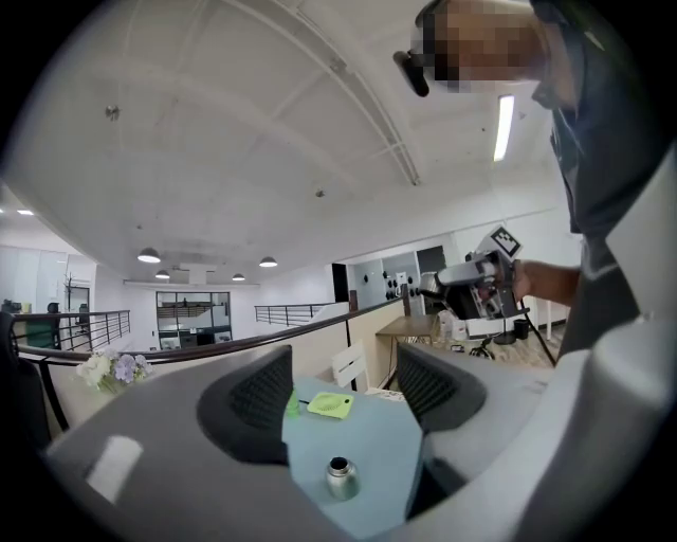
Which one is closer to the lens, the point at (425,226) or the point at (306,255), in this image?
a: the point at (306,255) b: the point at (425,226)
b

What's the distance between the point at (425,226) and the point at (308,273)?
a: 3.91 m b: 7.32 m
a

Tell me the distance between the point at (258,148) and the point at (267,190).
a: 1.09 m b: 0.75 m
a

I want to know how far the point at (343,234) is from the point at (275,172).
a: 2.29 m b: 3.29 m c: 4.71 m d: 6.76 m
a

